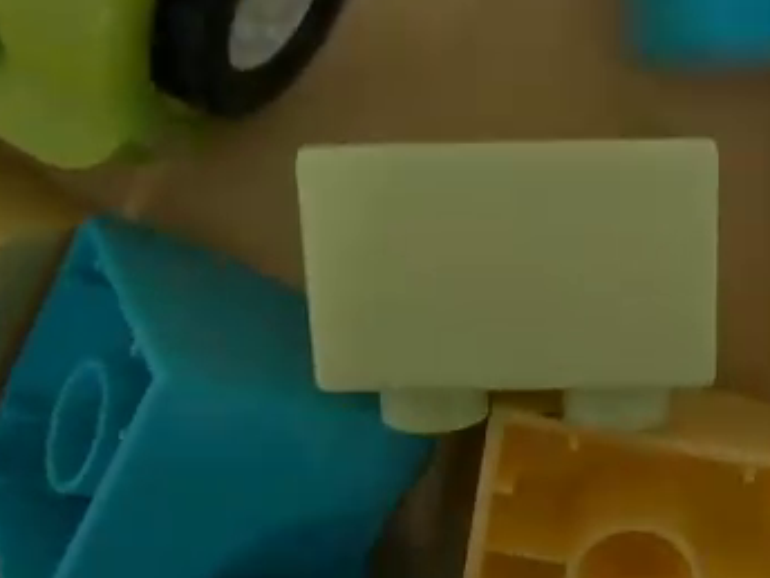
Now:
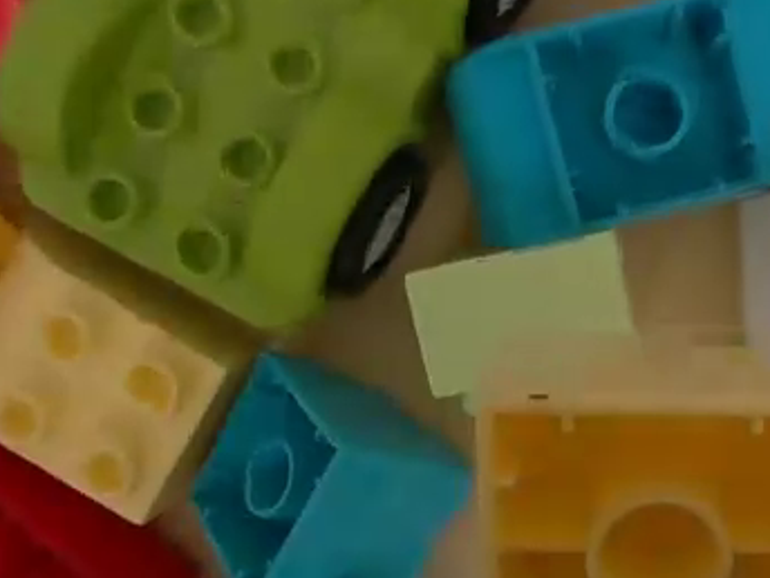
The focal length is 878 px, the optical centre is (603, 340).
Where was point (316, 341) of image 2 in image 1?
[187, 204]
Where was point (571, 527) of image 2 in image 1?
moved
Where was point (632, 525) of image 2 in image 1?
moved
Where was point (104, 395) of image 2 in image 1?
out of view
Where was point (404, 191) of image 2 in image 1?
out of view
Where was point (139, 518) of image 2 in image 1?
out of view
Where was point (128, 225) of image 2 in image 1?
out of view
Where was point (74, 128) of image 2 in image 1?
out of view
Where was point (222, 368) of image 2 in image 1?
out of view
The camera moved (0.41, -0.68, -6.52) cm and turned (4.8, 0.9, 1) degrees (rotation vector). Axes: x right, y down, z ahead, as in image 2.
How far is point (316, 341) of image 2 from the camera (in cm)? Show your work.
In image 1: (187, 204)
Lens distortion: small
Without the rotation = (187, 204) rotated by (-4.8, -0.9, -1) degrees = (172, 285)
Parallax in x = 172 - 316 = -144 px
Pixels from centre = 172 - 603 = -431 px
Depth = (focal length · move right - pixels from centre · move ahead) / parallax = (878 · 0.41 - (-431) · (-6.52)) / (-144) = (359.98 - 2810.12) / (-144) = -2450.14 / (-144) = 17.0 cm
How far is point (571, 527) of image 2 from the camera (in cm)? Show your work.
In image 1: it moved, so can't triangulate
Depth by eye ≈ 7.4 cm
